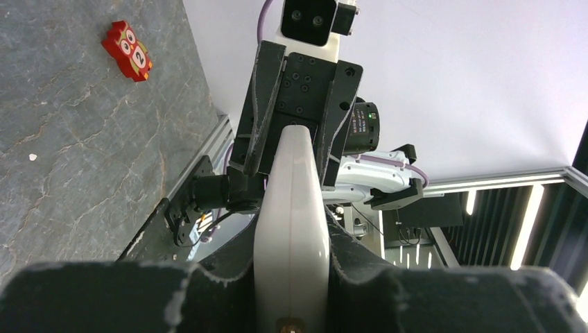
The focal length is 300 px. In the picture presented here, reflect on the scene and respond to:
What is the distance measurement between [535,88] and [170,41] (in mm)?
841

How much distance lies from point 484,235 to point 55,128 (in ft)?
13.443

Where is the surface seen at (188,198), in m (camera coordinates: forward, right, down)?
(0.527, -0.195, 0.056)

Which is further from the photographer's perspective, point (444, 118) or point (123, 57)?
point (444, 118)

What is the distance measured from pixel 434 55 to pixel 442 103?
4.88 inches

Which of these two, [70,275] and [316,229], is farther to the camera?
[316,229]

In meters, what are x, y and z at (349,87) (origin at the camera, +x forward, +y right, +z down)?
(0.224, 0.038, -0.060)

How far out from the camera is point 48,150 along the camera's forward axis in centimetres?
28.5

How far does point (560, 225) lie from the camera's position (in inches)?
92.84

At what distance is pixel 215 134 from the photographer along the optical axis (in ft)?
2.351

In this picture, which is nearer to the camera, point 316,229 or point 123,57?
point 316,229

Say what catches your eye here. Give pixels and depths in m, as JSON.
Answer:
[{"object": "remote control", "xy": [291, 201], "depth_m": 0.079}, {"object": "orange owl-faced block", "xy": [127, 50], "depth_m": 0.391}]

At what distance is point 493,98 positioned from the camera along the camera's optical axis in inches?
29.43

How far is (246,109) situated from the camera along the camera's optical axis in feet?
0.764

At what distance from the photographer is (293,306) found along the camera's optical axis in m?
0.068

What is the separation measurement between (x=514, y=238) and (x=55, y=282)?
3703 millimetres

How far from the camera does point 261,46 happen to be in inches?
8.81

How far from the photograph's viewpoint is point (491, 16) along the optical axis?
654 millimetres
